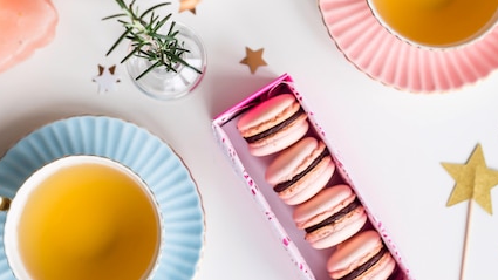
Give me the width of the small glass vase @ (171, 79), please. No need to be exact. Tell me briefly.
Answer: roughly 2 in
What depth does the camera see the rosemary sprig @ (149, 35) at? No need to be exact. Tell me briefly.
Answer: 27 in.
